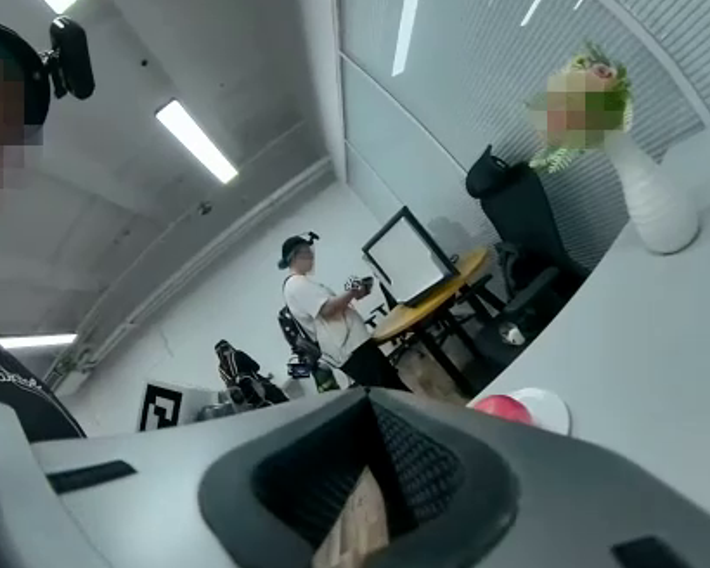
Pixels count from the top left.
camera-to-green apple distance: can't see any green apple
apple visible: yes
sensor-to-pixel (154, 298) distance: 11.3 feet
